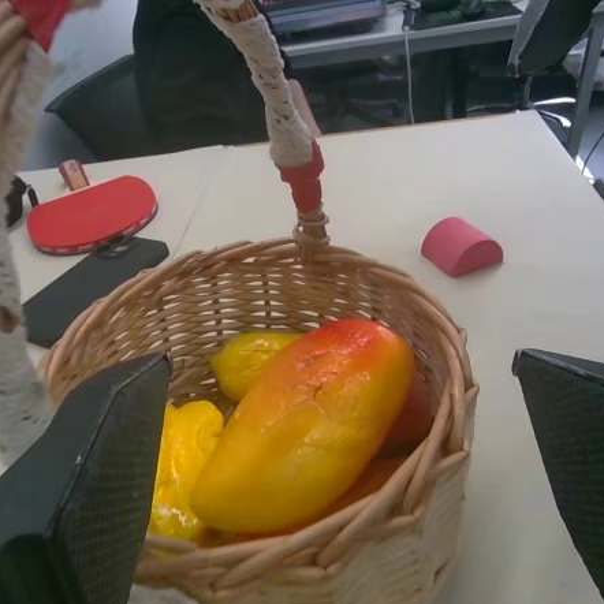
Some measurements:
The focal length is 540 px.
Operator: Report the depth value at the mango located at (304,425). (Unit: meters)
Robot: From the lens, the mango located at (304,425) is about 0.219 m away.
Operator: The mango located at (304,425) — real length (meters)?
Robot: The physical length of the mango located at (304,425) comes to roughly 0.113 m.
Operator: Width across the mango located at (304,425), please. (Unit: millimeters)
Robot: The width across the mango located at (304,425) works out to 62 mm.
